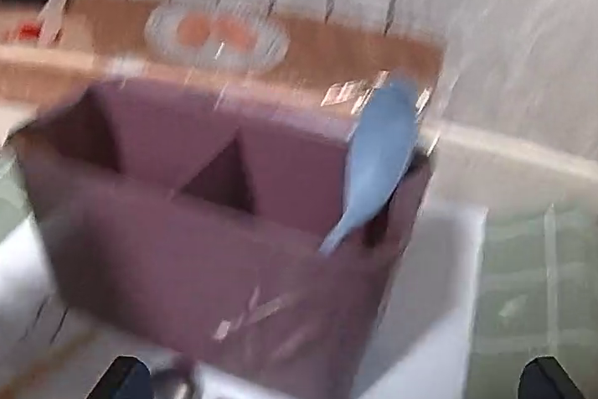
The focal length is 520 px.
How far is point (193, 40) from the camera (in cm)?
35.9
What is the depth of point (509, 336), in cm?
27.4
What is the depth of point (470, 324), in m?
0.29
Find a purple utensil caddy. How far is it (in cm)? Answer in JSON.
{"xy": [186, 212], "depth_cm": 18.1}
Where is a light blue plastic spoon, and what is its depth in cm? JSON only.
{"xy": [381, 147], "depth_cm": 21.6}
